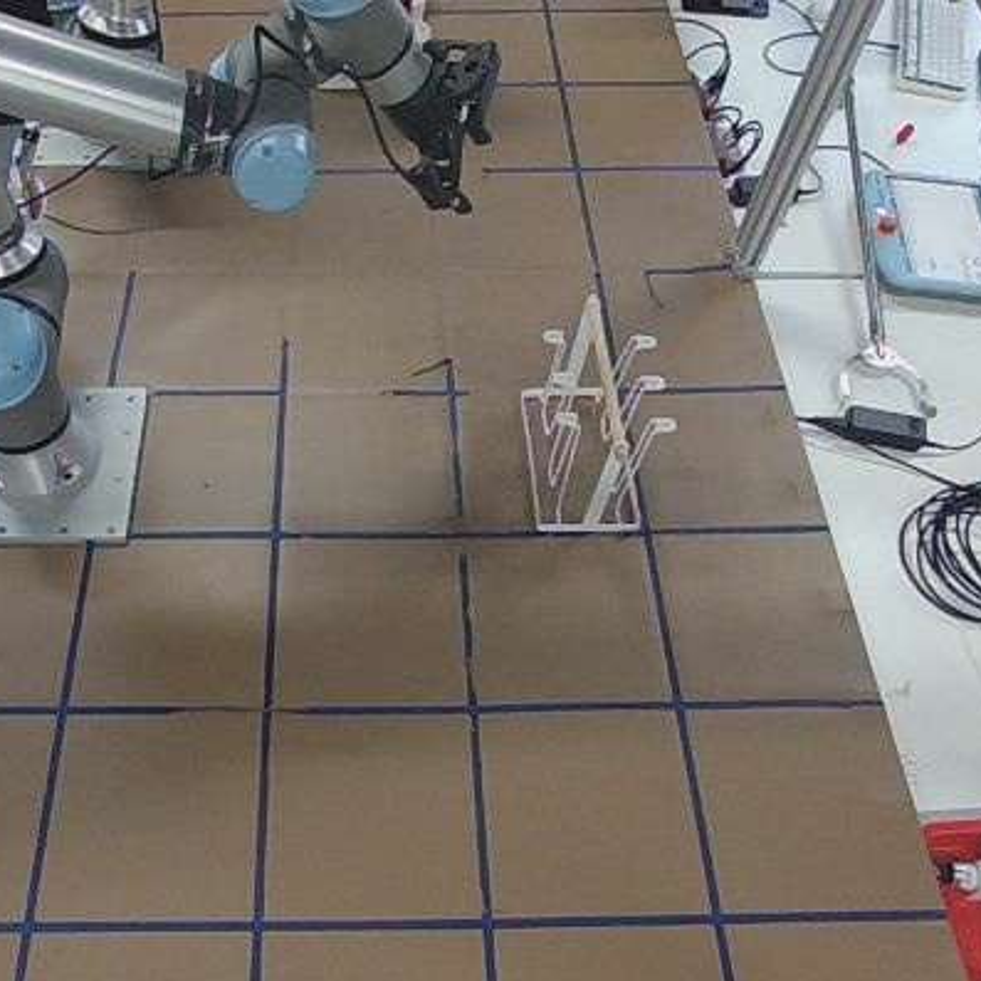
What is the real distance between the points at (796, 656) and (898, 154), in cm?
113.9
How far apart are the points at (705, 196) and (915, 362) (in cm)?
42.5
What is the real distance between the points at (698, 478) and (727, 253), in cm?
43.7
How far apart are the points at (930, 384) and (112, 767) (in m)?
1.313
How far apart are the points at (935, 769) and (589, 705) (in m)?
0.434
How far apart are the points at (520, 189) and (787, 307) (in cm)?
47.6
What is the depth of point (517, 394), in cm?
129.5
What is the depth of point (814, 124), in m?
1.186
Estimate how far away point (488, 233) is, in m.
1.457
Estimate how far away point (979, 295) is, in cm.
144.7
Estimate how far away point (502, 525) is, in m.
1.185
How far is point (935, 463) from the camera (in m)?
1.323
